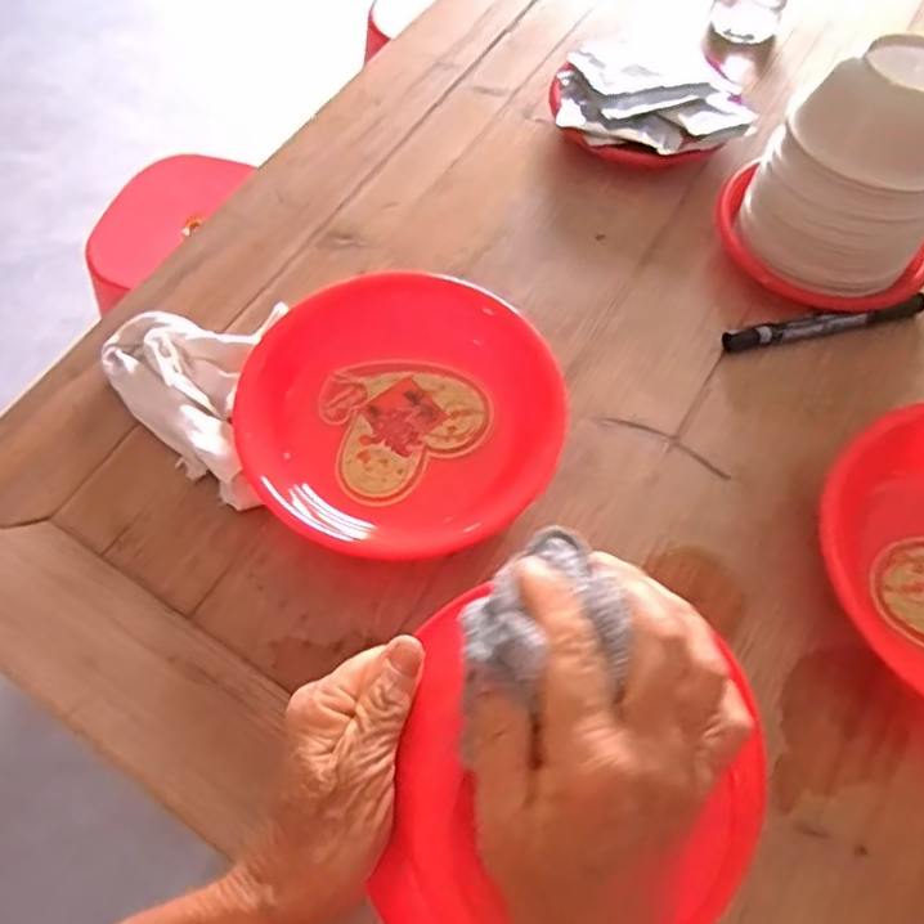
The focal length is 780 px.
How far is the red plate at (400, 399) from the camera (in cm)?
47.7
